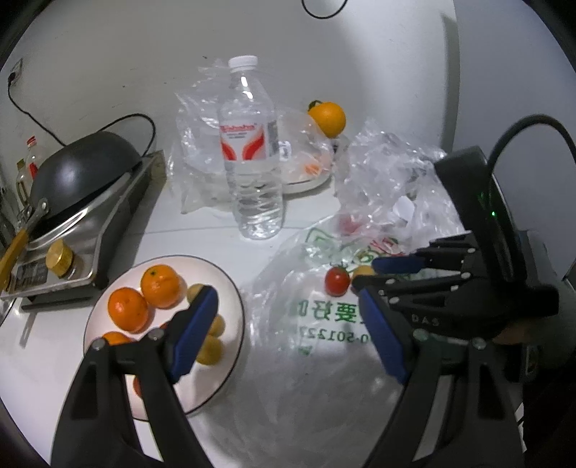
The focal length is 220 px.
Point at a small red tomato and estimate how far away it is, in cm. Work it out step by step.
Position in the image: (337, 282)
Opposite edges: (324, 281), (350, 281)
Size in the image = 350 - 324 = 26 px
Actual size ≈ 2.5 cm
Distance from the camera = focal length * actual size / size in the image = 220 * 2.5 / 26 = 21.2 cm
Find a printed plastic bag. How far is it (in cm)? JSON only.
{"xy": [197, 174], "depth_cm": 31.9}
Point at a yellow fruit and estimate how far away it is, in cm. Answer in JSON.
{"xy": [328, 116], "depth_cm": 44.8}
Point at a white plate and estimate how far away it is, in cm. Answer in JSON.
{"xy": [197, 387], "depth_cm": 13.1}
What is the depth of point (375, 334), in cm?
9.0
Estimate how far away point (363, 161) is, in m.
0.241
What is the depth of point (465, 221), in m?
0.087
